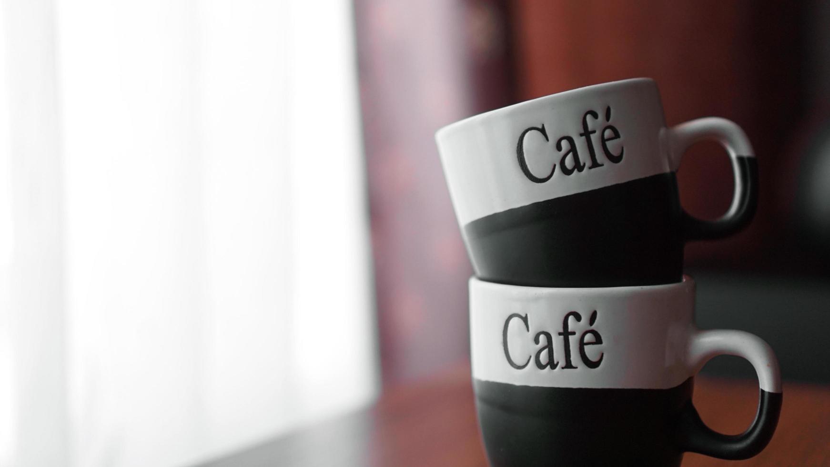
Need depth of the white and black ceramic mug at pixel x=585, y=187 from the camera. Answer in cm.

36.9

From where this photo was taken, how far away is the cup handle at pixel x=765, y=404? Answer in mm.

366

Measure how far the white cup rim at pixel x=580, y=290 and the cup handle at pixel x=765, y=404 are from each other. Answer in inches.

3.0

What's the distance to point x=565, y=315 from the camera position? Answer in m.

0.369

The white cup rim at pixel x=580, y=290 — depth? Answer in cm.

36.9

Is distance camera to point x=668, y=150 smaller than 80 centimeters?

yes

